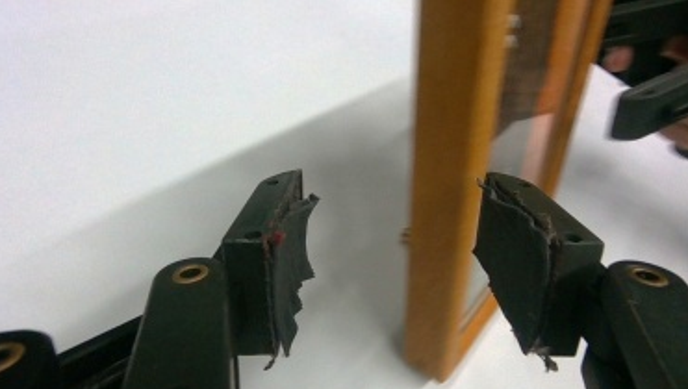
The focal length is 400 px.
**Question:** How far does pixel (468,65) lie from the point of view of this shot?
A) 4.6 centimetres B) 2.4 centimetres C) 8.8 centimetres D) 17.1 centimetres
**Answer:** C

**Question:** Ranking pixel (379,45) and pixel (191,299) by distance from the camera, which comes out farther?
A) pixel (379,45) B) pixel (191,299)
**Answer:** A

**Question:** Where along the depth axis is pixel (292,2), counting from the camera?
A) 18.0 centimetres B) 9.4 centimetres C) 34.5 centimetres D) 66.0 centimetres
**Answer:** C

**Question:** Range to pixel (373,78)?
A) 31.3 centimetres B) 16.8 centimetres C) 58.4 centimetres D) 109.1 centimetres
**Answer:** A

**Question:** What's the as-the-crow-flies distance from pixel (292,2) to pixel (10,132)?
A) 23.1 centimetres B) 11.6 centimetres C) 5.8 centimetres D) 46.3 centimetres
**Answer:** A

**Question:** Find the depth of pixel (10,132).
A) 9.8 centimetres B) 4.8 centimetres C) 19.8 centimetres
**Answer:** C

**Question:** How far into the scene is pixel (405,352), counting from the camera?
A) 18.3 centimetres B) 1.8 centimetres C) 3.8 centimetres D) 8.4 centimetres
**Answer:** A

